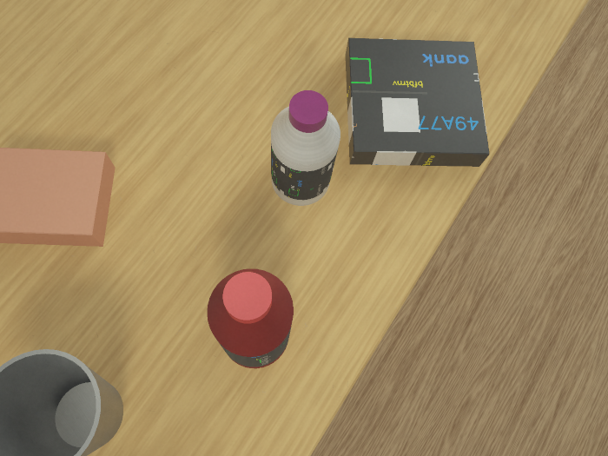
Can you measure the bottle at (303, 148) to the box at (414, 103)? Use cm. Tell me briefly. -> The straight-line distance between the bottle at (303, 148) and the box at (414, 103) is 16.4 cm.
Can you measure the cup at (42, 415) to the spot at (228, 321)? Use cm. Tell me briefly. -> The straight-line distance between the cup at (42, 415) and the spot at (228, 321) is 19.4 cm.
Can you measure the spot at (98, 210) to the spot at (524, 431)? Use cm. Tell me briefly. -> The straight-line distance between the spot at (98, 210) and the spot at (524, 431) is 98.6 cm.
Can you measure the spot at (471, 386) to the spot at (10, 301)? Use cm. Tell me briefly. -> The straight-line distance between the spot at (471, 386) and the spot at (10, 301) is 92.8 cm.
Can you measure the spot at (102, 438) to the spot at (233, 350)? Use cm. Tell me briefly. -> The straight-line distance between the spot at (102, 438) and the spot at (233, 350) is 12.1 cm.
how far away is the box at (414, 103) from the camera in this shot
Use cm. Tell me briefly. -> In this image, the depth of the box at (414, 103) is roughly 53.7 cm.
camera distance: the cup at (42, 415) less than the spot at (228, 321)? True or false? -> false
